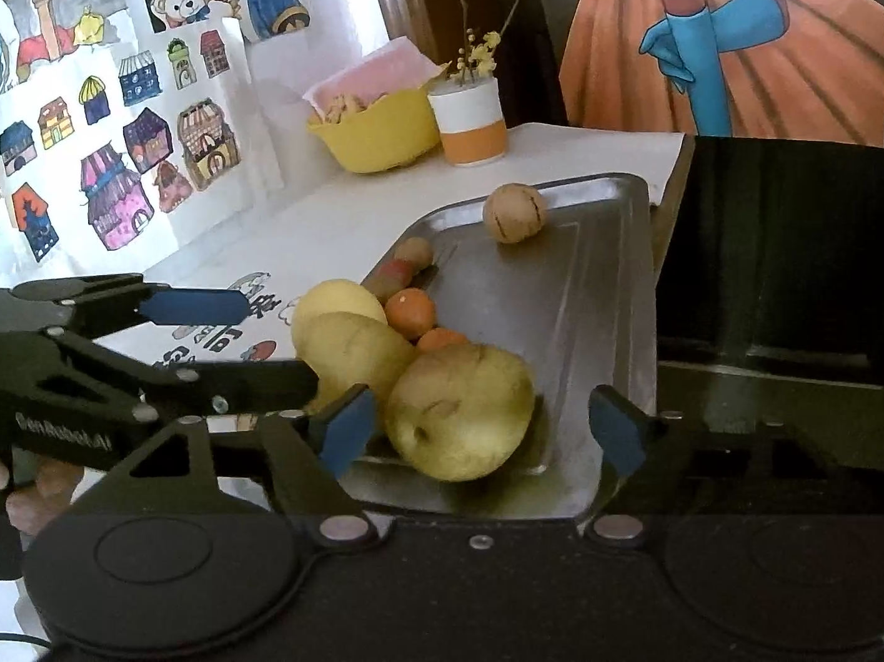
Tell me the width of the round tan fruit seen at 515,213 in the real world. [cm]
Around 4.8cm, I'd say.

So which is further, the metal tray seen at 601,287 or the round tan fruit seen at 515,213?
The round tan fruit is deeper.

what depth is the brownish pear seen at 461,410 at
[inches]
Roughly 5.7in from the viewpoint.

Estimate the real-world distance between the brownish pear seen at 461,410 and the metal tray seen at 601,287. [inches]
roughly 5.7in

